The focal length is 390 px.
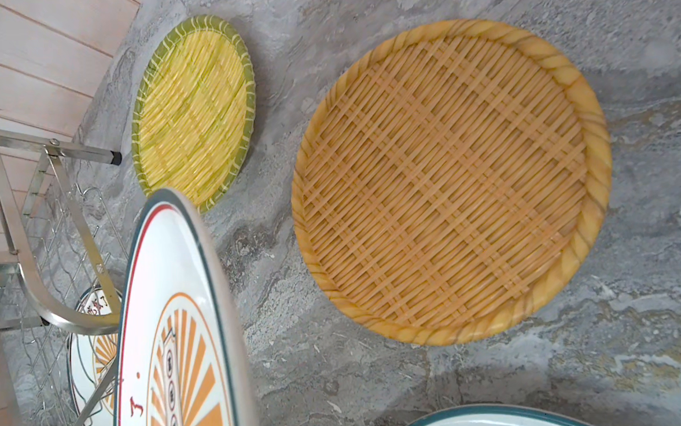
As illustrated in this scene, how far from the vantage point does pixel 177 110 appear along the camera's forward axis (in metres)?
0.40

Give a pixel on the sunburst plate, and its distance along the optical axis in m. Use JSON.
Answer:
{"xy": [186, 392], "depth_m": 0.137}

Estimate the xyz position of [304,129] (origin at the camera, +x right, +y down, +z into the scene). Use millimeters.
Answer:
(-34, -64, 331)

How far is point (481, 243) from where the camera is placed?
0.25 meters

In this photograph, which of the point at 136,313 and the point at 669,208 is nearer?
the point at 136,313

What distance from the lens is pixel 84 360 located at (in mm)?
477

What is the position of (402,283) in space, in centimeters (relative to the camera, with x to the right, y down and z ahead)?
(3.8, 4.5, 26.6)

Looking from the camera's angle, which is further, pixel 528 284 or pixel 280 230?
pixel 280 230

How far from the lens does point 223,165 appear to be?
0.36 metres

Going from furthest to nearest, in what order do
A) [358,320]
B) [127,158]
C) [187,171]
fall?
[127,158] → [187,171] → [358,320]

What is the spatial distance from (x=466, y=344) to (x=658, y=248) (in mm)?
101

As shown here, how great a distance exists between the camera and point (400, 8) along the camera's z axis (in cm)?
29.9

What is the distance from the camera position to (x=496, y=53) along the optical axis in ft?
0.82

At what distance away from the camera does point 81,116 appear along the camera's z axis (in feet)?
1.76

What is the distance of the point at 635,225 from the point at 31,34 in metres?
0.59

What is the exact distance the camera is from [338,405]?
0.29m

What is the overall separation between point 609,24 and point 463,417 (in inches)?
8.33

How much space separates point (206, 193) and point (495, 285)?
0.25m
